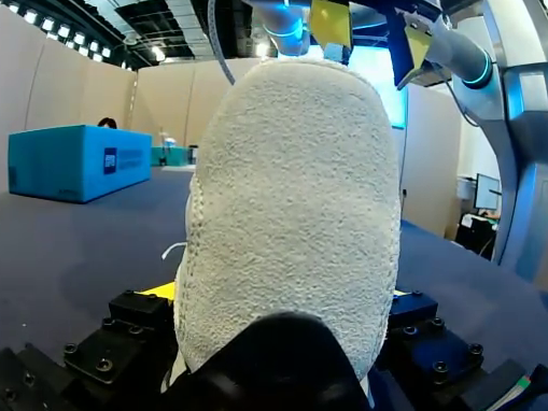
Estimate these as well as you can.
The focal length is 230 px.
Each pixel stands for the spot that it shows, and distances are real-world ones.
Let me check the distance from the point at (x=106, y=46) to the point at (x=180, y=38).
Somewhere around 196 cm.
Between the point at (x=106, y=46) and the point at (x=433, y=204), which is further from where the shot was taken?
The point at (x=106, y=46) is deeper.
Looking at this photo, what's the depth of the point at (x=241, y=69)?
It's about 204 cm away.
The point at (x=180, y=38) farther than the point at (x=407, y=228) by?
By about 348 cm.
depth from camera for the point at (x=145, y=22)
The point at (x=145, y=22) sits about 312 cm away.
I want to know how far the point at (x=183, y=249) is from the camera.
Depth: 23 cm.
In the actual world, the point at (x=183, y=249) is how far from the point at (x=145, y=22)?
563 cm or so.
